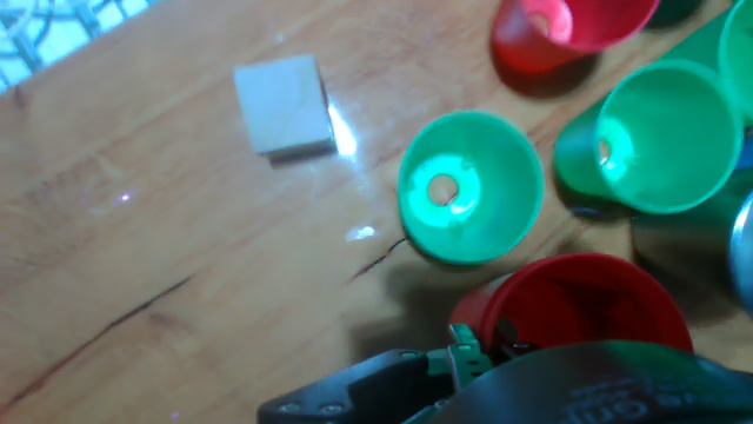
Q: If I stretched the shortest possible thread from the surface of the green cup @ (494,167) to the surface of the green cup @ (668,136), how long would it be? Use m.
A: 0.027 m
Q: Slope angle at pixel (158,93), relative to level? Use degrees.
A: 0°
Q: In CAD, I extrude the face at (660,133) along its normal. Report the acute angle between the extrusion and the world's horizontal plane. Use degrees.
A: 6°
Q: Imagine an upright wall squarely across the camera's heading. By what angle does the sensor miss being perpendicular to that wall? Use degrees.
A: 3°
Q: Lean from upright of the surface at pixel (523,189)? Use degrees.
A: 3°
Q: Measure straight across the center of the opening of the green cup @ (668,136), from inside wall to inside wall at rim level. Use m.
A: 0.072 m
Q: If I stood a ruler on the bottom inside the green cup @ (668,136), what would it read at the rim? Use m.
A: 0.092 m
